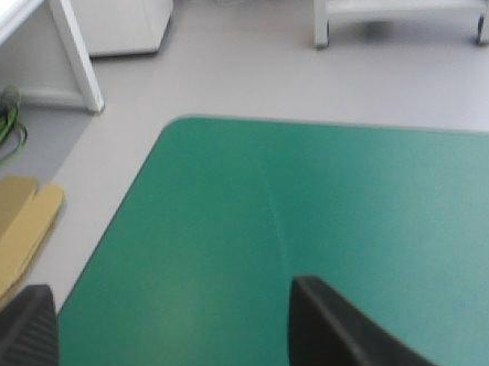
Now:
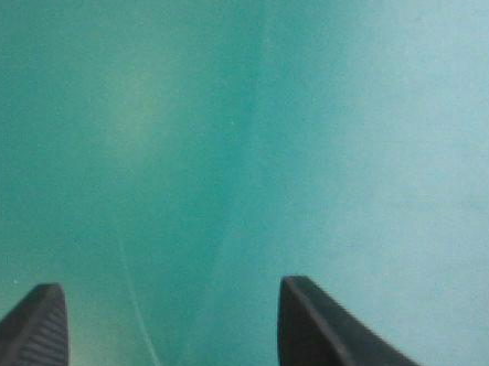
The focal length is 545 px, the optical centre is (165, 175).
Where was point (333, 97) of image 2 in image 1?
out of view
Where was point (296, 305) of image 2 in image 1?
on the gripper
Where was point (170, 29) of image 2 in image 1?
[216, 343]
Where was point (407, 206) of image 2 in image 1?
out of view
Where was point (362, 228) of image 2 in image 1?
out of view
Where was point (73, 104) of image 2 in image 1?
out of view
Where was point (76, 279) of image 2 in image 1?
out of view
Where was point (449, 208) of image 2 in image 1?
out of view
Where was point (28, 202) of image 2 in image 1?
out of view
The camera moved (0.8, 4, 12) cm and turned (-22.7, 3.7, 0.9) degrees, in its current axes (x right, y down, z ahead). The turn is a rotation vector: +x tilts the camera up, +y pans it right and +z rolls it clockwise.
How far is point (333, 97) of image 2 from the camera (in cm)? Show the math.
Match in image 1: out of view, so can't triangulate
Depth: about 27.2 cm
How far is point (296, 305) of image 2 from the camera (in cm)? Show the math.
Match in image 1: it moves with the camera, so can't triangulate
Depth: about 10.2 cm
